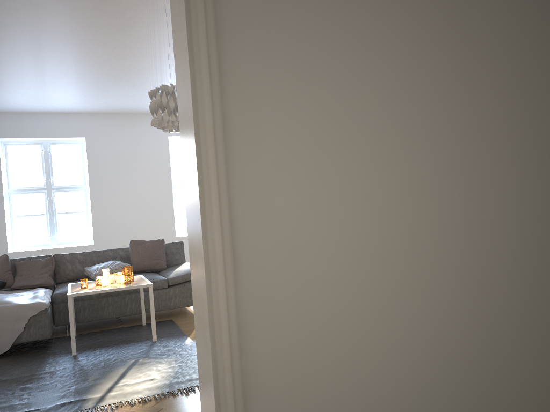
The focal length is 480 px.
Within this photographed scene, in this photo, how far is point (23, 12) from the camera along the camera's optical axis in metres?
3.81

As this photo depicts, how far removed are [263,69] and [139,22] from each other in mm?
3577

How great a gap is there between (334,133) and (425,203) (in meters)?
0.32

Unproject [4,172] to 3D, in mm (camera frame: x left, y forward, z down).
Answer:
(4153, 7300, -630)

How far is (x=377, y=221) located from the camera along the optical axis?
3.90ft

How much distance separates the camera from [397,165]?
1.21 metres

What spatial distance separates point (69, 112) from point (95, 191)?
128 cm

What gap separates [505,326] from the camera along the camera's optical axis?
1.35 metres

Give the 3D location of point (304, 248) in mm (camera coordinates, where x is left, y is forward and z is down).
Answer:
(-68, 1109, 81)

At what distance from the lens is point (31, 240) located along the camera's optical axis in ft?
24.5

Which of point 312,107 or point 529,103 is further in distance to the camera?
point 529,103

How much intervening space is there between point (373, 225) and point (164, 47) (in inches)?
168

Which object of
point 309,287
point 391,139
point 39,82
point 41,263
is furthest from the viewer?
point 39,82

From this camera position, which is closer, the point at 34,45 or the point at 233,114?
the point at 233,114

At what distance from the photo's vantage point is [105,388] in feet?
10.0

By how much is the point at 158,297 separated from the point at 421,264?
4.08m

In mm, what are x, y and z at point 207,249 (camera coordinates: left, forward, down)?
(146, 1024, 77)

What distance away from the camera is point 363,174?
1175 mm

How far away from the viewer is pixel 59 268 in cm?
530

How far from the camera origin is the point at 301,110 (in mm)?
1112

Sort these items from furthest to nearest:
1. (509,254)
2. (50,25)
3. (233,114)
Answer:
(50,25) > (509,254) > (233,114)

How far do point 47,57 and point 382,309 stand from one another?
4.87 m
